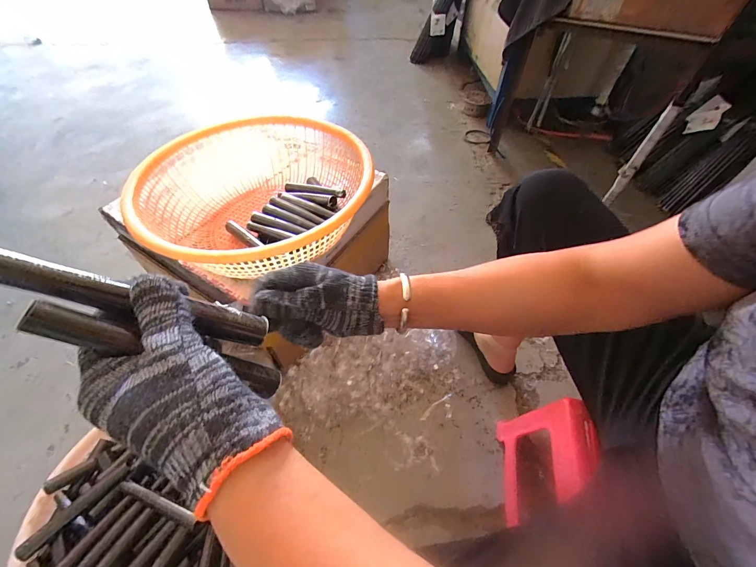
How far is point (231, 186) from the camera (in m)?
0.536
